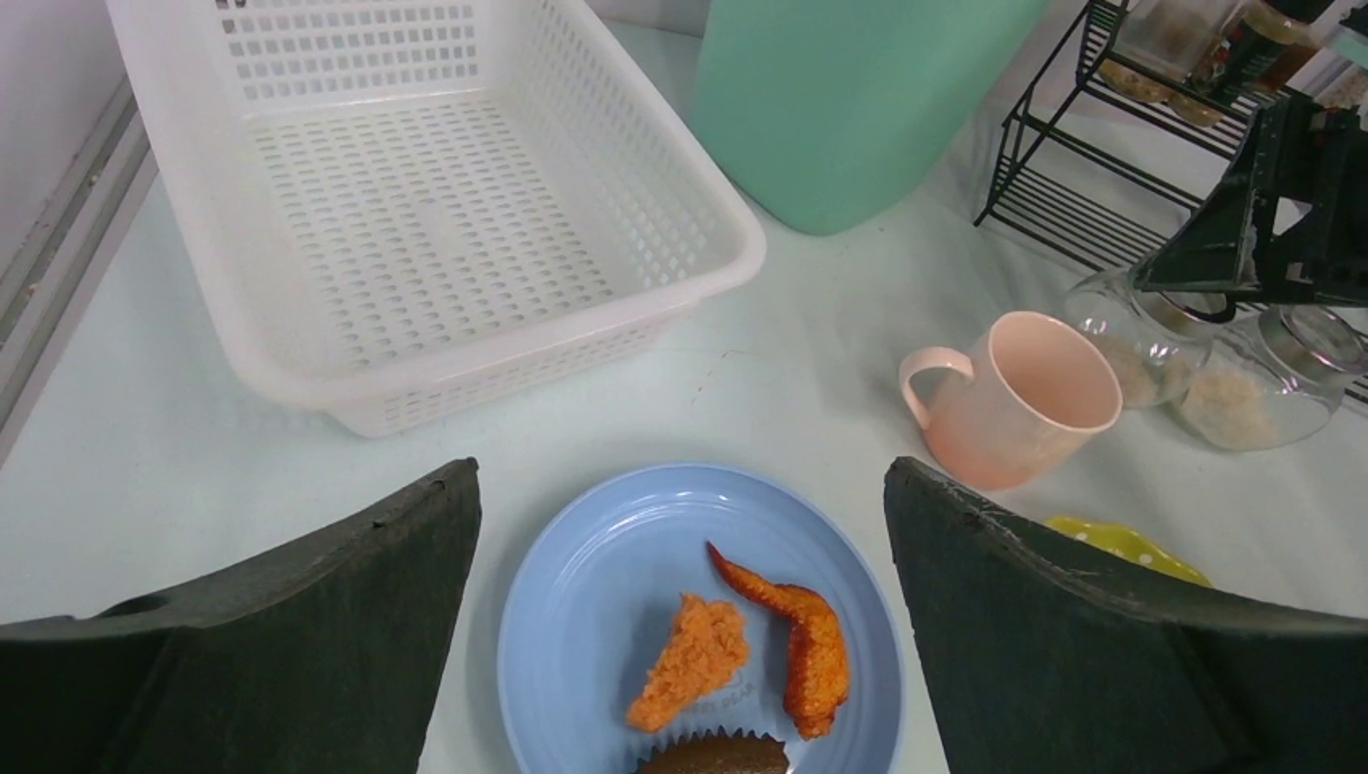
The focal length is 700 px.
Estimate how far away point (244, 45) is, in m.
0.45
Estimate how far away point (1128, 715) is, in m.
0.07
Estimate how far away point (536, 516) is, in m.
0.37
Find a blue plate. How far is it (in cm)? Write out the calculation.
Position in the image: (613, 582)
Opposite edges: (500, 618), (892, 618)
Size in pixels = 892 − 500 = 392 px
Actual size ≈ 19.7 cm
Depth = focal length × actual size ÷ size in pixels = 700 × 19.7 ÷ 392 = 35.2 cm
